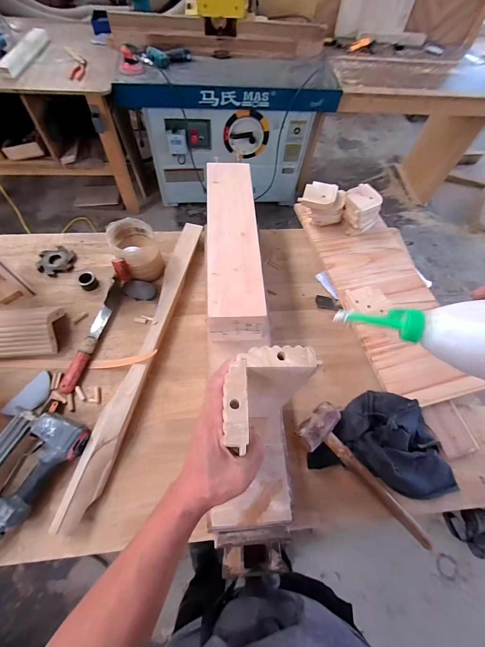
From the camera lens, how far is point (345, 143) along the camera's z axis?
88.87 inches

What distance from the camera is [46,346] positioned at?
2.188 ft

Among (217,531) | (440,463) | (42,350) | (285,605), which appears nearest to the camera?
(285,605)

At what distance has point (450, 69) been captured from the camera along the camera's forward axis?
4.593 feet

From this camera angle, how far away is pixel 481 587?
1.27 metres

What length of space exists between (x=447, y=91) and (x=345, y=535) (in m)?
2.19

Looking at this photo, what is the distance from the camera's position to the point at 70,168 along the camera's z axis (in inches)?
63.65

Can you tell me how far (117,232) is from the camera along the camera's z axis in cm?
74.4

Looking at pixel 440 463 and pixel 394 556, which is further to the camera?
pixel 394 556

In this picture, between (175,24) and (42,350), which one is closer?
(42,350)

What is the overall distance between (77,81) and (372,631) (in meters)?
2.59

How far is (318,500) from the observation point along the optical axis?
601 millimetres

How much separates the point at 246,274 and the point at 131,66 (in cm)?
134.9

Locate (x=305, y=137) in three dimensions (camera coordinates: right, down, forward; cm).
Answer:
(35.4, -104.3, 157.8)

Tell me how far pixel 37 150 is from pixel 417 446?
2083 mm

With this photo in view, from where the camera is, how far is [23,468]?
57.3cm

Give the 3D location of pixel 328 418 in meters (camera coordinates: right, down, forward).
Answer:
(0.189, 0.209, 0.616)

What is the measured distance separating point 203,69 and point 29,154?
3.317ft

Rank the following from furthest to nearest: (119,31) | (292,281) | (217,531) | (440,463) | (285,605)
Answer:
(119,31) > (292,281) > (440,463) > (217,531) > (285,605)

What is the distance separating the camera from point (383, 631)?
1.08 metres

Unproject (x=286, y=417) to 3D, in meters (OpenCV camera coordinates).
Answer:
(0.103, 0.223, 0.662)

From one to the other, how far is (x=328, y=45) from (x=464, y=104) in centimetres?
78.6

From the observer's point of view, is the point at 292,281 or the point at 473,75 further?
the point at 473,75
